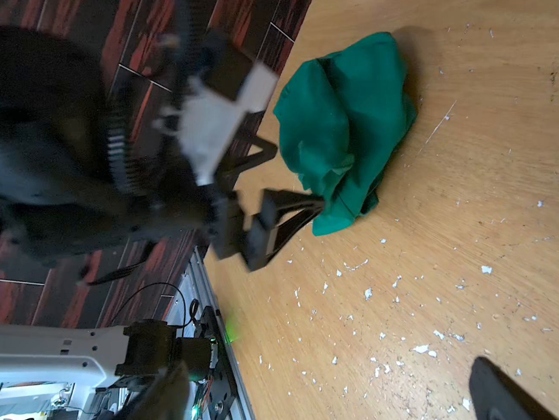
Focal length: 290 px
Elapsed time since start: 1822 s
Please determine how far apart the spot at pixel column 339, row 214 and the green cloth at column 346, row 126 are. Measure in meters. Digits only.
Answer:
0.089
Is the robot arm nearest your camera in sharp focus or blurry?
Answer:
Blurry
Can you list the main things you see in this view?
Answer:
Green cloth, wooden tabletop, pale scraps, robot arm parts, dark plank floor
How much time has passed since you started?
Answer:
1822 seconds have passed since the start.
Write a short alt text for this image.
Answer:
A robot gripper reaches over a wooden table with a crumpled green cloth and scattered white bits.
